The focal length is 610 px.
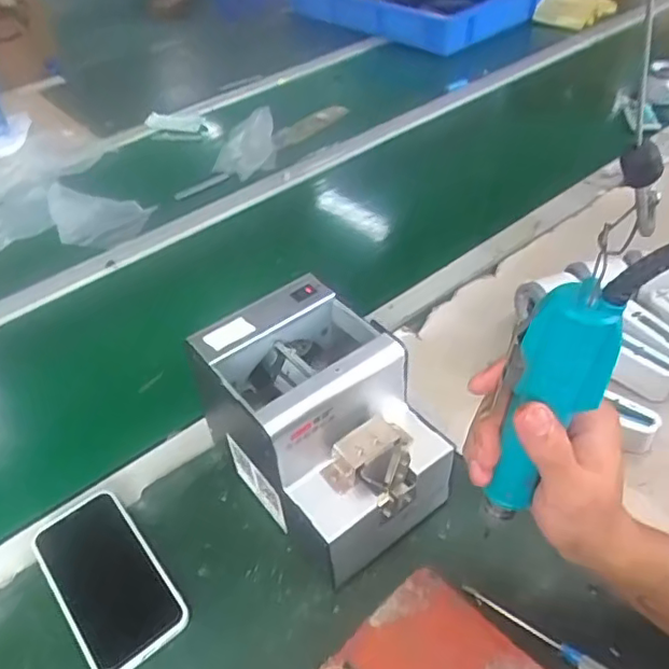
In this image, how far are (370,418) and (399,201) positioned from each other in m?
0.864

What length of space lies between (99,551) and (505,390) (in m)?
0.355

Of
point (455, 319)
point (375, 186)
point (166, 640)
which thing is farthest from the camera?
point (375, 186)

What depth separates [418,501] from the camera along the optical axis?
1.543ft

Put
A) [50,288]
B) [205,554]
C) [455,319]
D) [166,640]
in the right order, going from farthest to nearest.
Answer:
1. [50,288]
2. [455,319]
3. [205,554]
4. [166,640]

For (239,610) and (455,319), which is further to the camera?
(455,319)

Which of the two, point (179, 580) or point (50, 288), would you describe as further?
point (50, 288)

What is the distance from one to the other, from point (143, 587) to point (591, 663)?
12.98 inches

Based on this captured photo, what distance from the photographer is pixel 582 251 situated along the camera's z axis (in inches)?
30.58

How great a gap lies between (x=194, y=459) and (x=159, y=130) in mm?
760

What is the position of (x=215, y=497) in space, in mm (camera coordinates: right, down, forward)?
(-105, 144, 538)

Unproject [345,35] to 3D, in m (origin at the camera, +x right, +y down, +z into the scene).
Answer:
(0.026, -0.743, 1.515)

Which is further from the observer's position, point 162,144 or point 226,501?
point 162,144

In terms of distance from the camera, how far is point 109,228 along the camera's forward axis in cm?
86.9

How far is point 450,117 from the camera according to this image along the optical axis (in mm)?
1112

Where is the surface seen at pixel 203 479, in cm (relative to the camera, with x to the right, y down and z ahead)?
(-11.9, 13.1, 55.0)

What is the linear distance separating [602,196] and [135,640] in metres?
0.765

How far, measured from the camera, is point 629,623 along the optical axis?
0.439m

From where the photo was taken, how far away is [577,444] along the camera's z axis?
35.2 cm

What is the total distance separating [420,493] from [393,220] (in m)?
0.941

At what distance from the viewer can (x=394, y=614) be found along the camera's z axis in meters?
0.417

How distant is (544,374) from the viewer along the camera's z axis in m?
0.320

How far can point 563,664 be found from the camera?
427 millimetres
